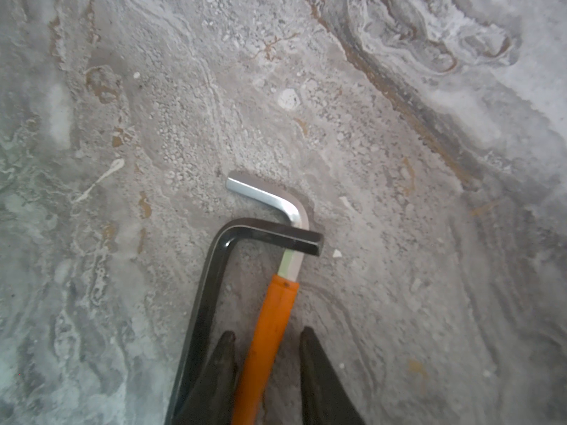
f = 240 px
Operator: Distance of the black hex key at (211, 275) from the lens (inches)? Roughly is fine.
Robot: 4
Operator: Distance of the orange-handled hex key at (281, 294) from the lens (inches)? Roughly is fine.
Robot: 4
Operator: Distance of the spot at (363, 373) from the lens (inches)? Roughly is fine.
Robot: 4
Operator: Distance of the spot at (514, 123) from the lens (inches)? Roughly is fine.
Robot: 5
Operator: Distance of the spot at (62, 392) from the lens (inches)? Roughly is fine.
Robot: 4
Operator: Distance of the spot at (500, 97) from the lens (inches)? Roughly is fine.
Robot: 5
